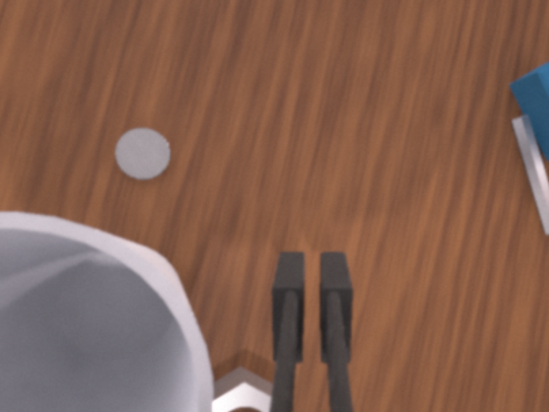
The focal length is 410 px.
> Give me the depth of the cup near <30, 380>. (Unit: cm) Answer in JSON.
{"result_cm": 14.6}
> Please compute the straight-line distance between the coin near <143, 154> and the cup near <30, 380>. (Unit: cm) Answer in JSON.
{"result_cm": 9.6}
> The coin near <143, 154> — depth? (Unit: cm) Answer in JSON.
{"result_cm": 19.0}
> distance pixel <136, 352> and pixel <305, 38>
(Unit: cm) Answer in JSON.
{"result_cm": 16.7}
